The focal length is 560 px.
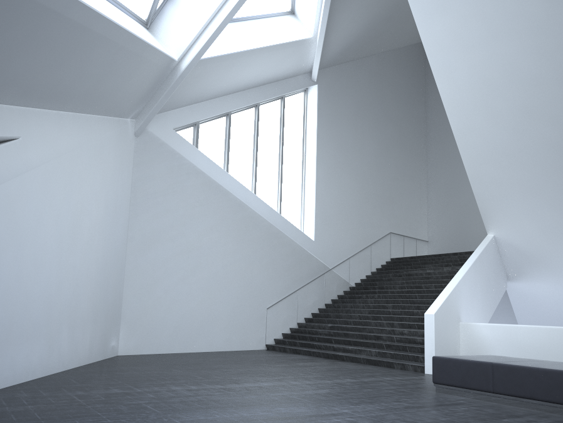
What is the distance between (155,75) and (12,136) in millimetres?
5191

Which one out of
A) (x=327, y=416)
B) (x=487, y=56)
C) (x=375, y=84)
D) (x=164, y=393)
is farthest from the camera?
(x=375, y=84)

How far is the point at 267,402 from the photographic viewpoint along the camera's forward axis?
7.40 meters

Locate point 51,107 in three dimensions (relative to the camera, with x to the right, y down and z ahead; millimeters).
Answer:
(-3960, -1785, 9602)

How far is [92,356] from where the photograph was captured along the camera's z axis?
38.3 feet

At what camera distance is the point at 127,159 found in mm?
13920

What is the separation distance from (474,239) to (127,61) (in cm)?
1788

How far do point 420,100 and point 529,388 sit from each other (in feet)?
69.0

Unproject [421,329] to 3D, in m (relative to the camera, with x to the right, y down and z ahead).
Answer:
(3.65, 3.06, 14.51)

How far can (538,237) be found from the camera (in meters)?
15.5

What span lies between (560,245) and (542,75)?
18.5 feet

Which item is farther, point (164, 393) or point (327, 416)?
point (164, 393)

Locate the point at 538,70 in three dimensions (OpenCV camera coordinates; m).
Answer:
(5.26, -2.87, 11.44)

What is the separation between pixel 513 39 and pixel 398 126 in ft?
45.3

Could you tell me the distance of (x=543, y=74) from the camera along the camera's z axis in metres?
11.4

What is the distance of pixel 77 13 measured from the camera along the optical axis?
7680mm

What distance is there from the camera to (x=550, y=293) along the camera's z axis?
1714 centimetres

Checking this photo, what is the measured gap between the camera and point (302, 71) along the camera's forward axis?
19.8 meters

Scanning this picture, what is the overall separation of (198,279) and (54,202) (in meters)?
6.72

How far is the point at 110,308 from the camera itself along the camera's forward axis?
1283 cm

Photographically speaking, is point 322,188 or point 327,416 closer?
point 327,416

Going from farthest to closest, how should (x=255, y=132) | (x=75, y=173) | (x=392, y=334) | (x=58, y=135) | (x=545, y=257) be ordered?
(x=255, y=132) > (x=545, y=257) > (x=392, y=334) > (x=75, y=173) > (x=58, y=135)
